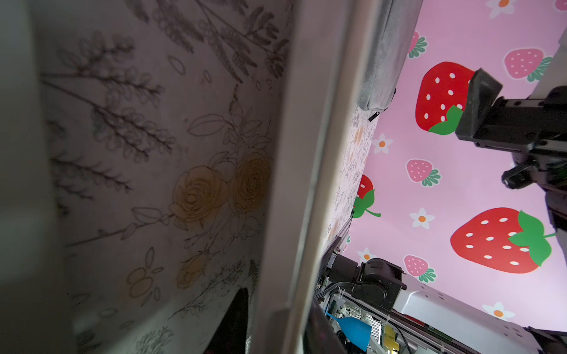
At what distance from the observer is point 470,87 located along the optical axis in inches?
8.67

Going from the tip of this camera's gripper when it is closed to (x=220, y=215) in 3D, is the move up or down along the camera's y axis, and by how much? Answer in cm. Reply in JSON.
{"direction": "up", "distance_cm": 3.4}

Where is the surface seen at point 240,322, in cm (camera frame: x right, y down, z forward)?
(-1.5, 5.4, 8.2)

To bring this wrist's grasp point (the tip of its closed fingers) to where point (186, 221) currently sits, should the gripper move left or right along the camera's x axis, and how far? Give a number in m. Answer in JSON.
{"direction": "left", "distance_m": 0.041}

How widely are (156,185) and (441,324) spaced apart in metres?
0.50

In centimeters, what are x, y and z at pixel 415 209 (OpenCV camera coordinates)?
(44.1, 7.6, 63.0)

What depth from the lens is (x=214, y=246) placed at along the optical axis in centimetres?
11.0

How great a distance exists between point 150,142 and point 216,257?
0.07 m

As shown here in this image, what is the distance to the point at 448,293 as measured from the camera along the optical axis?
0.61 metres

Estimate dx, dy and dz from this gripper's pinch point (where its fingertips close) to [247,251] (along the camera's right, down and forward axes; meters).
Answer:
(-0.021, -0.005, 0.046)

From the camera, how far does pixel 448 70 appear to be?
1.854ft

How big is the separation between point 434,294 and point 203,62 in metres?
0.50

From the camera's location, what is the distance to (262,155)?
12.7cm

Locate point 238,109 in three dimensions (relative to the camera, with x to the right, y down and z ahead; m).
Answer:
(-0.019, -0.035, 0.098)

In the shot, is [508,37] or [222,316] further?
[508,37]

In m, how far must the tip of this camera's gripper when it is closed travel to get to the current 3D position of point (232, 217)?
0.05

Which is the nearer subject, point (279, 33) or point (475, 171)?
point (279, 33)

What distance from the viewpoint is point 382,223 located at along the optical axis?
680 millimetres

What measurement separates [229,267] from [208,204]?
5.1 centimetres

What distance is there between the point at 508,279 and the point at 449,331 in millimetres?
377

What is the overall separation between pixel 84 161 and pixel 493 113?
0.38m

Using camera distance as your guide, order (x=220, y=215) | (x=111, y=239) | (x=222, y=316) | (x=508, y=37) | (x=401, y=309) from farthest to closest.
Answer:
(x=508, y=37) > (x=401, y=309) > (x=222, y=316) > (x=220, y=215) > (x=111, y=239)

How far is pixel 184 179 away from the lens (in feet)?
0.27

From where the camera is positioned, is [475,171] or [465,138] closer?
[465,138]

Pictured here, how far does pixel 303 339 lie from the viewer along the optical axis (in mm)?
80

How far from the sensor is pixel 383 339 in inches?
28.28

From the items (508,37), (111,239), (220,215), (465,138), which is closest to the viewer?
(111,239)
